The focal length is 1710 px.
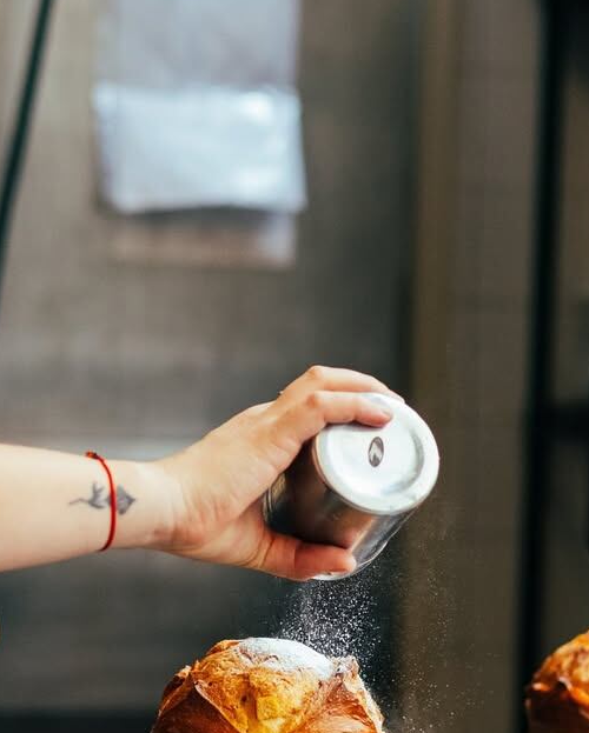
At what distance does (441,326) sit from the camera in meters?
3.24

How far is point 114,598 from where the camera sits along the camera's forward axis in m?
2.81

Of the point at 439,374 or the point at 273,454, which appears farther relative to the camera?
the point at 439,374

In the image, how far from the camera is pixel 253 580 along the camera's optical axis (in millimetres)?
1253

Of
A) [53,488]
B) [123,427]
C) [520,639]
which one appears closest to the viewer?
[53,488]

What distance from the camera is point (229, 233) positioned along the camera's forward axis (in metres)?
2.92

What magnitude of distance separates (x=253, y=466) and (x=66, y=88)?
193 centimetres

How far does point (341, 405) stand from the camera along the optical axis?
1.03 meters

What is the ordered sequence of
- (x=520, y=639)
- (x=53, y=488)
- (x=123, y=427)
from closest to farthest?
(x=53, y=488)
(x=123, y=427)
(x=520, y=639)

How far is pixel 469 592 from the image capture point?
1253 mm

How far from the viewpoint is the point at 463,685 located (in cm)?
121

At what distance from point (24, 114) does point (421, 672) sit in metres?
1.80

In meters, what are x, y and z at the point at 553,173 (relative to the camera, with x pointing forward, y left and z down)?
(3.53, -0.53, -0.40)

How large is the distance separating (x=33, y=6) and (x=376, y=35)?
60 cm

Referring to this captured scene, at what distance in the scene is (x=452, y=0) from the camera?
139 inches

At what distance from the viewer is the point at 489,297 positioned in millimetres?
3493

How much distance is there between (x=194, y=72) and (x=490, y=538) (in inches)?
45.6

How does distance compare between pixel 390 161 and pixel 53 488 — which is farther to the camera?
pixel 390 161

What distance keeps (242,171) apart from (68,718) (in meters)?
0.96

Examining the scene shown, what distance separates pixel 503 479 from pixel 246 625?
2.23m

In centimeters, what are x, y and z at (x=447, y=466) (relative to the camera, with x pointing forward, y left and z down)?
(112, -10, 7)

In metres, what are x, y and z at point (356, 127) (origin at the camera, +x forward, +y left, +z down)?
(2.99, -0.11, -0.42)

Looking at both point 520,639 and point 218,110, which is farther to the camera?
point 520,639
